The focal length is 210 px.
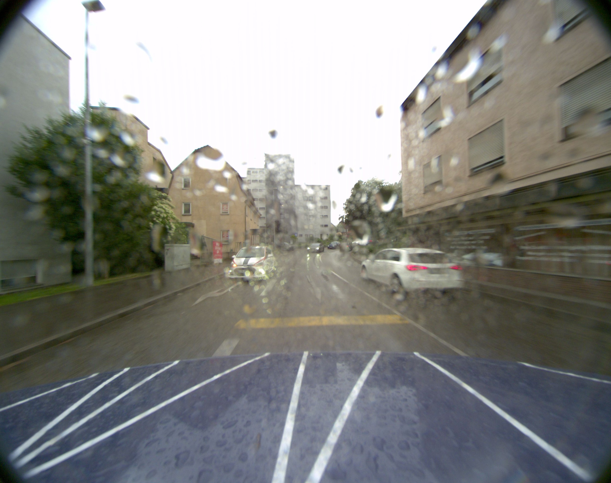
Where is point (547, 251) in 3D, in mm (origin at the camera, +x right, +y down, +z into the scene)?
(6888, 229, 6147)

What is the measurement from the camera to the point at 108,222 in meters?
8.96

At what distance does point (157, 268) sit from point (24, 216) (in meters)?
5.45

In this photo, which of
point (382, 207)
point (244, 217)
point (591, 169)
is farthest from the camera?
point (382, 207)

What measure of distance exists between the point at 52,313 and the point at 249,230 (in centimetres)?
2063

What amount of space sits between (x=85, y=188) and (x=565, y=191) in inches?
626

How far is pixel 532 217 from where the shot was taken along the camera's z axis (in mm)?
6364

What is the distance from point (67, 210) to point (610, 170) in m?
16.3

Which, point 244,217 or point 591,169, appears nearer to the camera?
point 591,169

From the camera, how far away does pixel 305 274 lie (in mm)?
11905

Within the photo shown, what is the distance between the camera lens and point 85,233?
8724mm

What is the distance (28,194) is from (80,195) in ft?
7.23

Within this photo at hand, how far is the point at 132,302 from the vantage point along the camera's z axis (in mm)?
6107

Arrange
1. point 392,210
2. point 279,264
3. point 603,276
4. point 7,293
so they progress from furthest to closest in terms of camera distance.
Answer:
point 392,210, point 279,264, point 7,293, point 603,276

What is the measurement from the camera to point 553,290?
5.89 metres

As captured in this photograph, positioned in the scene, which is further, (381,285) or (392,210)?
(392,210)

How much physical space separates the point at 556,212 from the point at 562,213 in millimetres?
125

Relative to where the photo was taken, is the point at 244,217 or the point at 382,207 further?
the point at 382,207

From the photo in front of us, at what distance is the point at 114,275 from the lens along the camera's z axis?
12.2 metres

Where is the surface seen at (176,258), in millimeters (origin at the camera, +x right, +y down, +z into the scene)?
(-7229, 804, 11903)

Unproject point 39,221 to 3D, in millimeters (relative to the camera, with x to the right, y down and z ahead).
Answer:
(-11709, -969, 9391)

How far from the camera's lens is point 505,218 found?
23.5 feet

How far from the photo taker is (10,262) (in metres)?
8.37
